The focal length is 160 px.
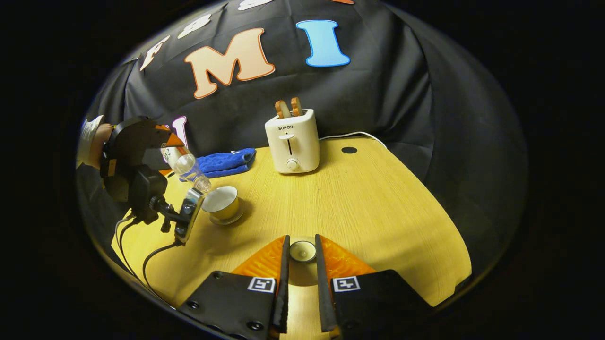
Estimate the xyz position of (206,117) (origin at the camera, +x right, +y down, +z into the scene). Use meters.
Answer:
(-0.458, -0.302, 0.561)

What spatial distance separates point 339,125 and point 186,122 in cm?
73.2

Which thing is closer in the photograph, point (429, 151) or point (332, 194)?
point (332, 194)

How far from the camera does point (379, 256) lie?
0.553ft

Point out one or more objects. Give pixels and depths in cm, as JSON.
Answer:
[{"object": "small teacup lid", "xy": [303, 251], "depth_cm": 12.5}, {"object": "saucer", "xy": [229, 218], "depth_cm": 27.0}]

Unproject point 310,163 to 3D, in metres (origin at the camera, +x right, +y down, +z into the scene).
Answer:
(0.019, -0.033, 0.392)

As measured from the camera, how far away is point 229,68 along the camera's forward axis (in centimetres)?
41.1

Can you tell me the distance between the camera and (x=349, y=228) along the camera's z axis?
231mm

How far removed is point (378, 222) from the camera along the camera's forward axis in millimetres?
226

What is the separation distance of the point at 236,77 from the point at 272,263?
678 millimetres

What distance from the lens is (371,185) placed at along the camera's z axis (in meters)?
0.317

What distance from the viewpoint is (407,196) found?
26.0cm

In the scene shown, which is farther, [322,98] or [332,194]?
[322,98]

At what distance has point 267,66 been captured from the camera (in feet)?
1.425

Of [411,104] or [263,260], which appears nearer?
[263,260]

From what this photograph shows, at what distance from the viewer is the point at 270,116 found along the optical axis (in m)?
0.576

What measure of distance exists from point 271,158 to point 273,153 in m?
0.165

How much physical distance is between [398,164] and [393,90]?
345 millimetres
